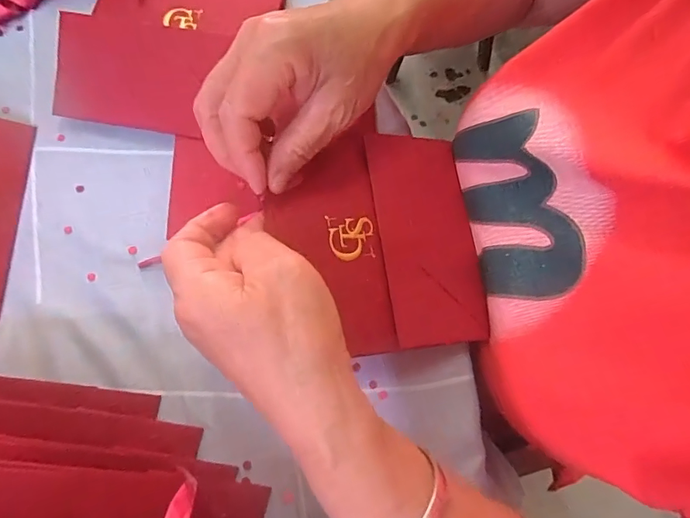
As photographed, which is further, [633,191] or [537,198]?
[537,198]

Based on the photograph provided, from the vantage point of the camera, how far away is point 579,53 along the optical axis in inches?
9.27

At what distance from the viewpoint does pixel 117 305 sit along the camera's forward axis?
0.946 ft

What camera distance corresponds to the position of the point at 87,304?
287mm

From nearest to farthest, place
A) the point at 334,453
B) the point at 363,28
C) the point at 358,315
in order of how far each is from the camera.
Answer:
the point at 334,453 → the point at 363,28 → the point at 358,315

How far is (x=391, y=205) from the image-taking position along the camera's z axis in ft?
0.929

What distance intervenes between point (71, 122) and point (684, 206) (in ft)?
1.195

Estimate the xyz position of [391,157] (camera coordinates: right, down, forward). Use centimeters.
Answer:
(3.0, -6.5, 29.0)

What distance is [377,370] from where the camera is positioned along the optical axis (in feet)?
0.921

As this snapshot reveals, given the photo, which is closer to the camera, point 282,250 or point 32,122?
point 282,250

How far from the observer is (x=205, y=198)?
30.1 cm

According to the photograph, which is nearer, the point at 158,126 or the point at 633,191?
the point at 633,191

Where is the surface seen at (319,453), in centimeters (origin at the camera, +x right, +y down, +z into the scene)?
(-1.0, 7.5, 17.4)

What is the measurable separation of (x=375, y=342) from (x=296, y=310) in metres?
0.096

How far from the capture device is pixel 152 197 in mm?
307

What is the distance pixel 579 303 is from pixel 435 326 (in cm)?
8.1

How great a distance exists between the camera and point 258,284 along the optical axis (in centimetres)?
18.2

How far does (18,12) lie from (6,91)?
6.9 cm

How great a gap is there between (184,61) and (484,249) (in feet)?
0.774

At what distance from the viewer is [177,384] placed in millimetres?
278

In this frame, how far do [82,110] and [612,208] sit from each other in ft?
1.083

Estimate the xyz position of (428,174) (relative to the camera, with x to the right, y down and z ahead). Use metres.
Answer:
(0.055, -0.056, 0.297)

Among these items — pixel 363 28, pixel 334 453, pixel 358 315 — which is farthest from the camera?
pixel 358 315
